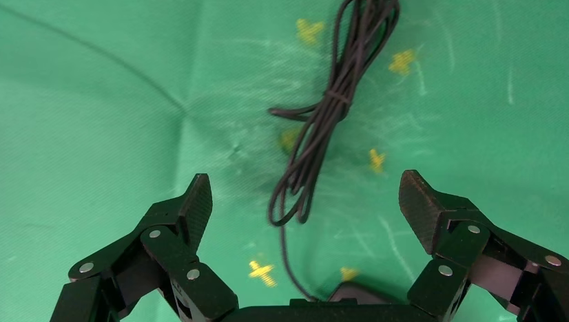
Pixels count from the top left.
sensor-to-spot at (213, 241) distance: 18.6 centimetres
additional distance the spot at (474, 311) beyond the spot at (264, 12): 5.3 centimetres
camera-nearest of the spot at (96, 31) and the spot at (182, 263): the spot at (182, 263)
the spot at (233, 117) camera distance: 17.0 centimetres
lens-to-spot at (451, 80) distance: 17.5 centimetres
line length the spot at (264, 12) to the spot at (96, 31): 8.8 centimetres
